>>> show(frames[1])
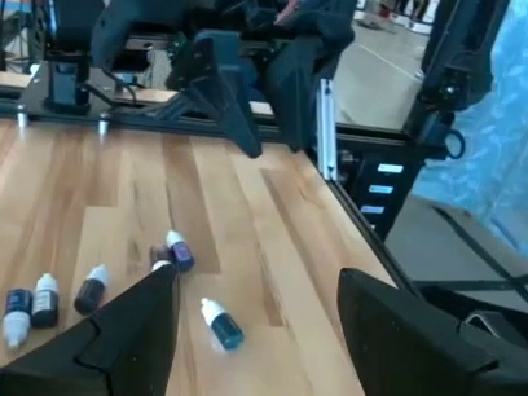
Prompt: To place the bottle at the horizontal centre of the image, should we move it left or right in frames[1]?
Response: right

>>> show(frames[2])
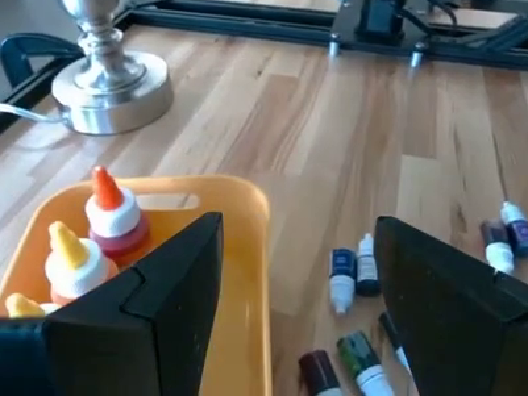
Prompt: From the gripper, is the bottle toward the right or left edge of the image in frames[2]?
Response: right

